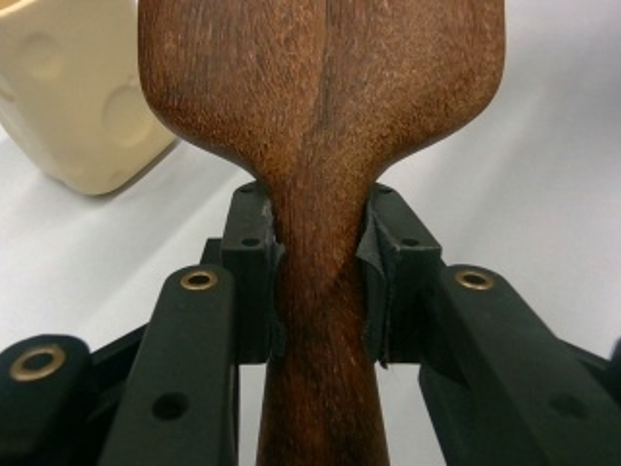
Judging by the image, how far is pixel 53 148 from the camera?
212 mm

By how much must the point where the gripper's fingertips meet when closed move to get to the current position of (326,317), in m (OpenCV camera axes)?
(0.001, 0.014, -0.029)

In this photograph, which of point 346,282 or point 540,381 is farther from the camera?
point 346,282

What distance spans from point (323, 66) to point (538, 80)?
252 mm

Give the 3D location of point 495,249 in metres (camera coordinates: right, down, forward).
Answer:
(0.087, 0.008, 0.205)

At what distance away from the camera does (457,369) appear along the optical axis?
0.066m

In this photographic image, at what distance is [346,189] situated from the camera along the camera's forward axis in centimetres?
8.7

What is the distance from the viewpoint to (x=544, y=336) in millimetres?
63

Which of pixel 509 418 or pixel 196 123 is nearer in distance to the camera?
pixel 509 418

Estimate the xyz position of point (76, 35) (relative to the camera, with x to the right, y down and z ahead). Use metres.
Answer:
(-0.107, -0.090, 0.184)

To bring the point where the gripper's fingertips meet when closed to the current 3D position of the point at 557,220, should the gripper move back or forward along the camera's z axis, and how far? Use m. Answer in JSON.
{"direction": "forward", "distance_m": 0.100}

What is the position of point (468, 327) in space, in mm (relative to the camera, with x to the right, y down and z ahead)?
(23, 14, 63)

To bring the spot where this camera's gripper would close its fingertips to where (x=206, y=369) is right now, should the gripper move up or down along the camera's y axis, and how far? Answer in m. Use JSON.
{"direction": "down", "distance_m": 0.016}

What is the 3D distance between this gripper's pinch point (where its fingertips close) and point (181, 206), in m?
0.149

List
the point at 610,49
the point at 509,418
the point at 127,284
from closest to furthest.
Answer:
the point at 509,418
the point at 127,284
the point at 610,49

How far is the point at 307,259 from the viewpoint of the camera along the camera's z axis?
0.278 feet

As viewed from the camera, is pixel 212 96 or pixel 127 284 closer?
pixel 212 96

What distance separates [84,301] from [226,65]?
0.558 ft

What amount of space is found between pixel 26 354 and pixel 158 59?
0.059 m

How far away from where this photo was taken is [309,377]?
81 mm

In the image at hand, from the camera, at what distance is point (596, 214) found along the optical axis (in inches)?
8.37

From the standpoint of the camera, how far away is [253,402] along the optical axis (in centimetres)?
17.0

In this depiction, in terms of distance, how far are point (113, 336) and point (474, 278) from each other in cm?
17.2

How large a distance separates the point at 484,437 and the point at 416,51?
2.67 inches

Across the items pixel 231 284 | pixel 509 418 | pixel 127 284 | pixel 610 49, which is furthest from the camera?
pixel 610 49

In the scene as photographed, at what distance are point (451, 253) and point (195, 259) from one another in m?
0.127

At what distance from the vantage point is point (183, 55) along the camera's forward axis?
8.2cm
